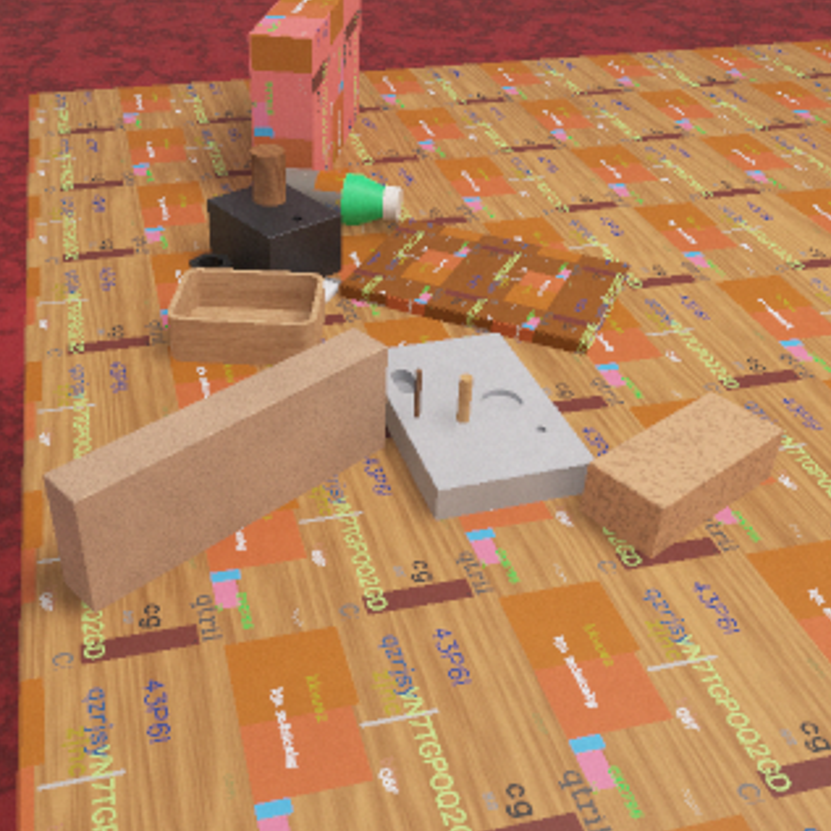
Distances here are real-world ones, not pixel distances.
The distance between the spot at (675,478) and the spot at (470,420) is 13 cm.
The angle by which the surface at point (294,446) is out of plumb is 0 degrees.
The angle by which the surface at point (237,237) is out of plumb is 1 degree.
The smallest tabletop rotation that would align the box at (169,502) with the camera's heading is 42 degrees.
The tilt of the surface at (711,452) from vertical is 90 degrees.
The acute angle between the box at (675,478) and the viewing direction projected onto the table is 46 degrees.
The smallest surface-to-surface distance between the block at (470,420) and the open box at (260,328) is 4 cm.
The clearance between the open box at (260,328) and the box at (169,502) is 8 cm.
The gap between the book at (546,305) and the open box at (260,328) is 3 cm.
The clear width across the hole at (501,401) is 3 cm.
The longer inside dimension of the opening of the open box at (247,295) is 10 cm.
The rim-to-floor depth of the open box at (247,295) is 3 cm.
